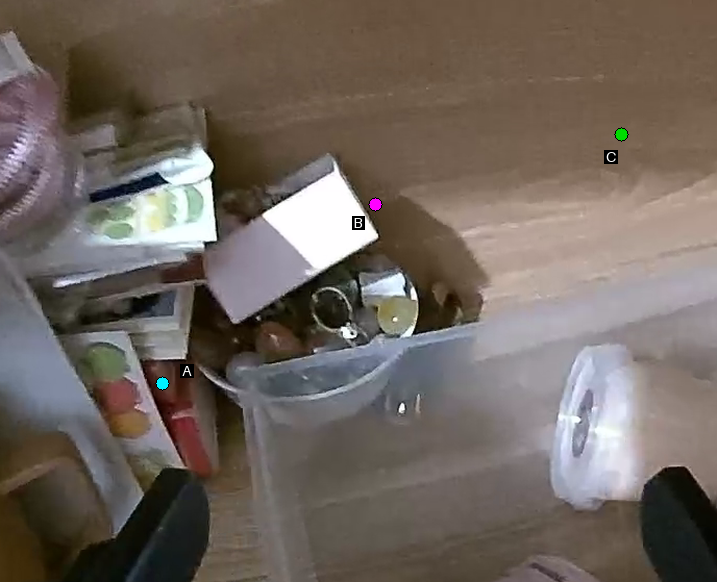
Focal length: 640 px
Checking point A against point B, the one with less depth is point A.
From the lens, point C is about 335 millimetres away.
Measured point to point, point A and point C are 274 millimetres apart.
